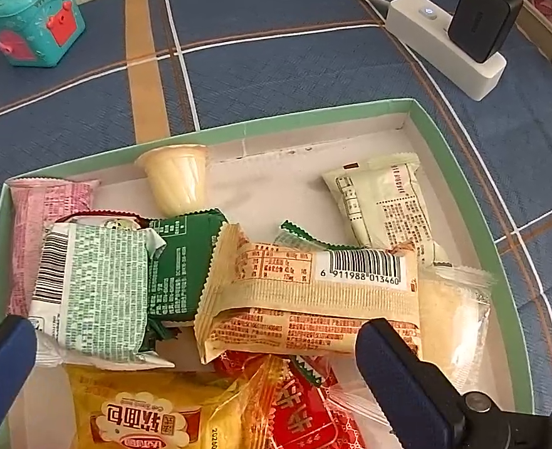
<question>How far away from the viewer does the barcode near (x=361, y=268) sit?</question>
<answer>Close to 149 mm.</answer>
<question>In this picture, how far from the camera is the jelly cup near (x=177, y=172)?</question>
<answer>The jelly cup near (x=177, y=172) sits about 211 mm away.</answer>
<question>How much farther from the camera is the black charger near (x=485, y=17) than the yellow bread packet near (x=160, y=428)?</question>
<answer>The black charger near (x=485, y=17) is 100 mm farther back.</answer>
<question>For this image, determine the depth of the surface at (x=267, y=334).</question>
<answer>142 mm, roughly.</answer>
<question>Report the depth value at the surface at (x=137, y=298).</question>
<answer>It's 152 mm away.</answer>
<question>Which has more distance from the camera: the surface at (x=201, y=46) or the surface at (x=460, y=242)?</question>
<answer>The surface at (x=201, y=46) is further away.</answer>
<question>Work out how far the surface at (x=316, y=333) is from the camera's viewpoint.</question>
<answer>141 mm from the camera.</answer>
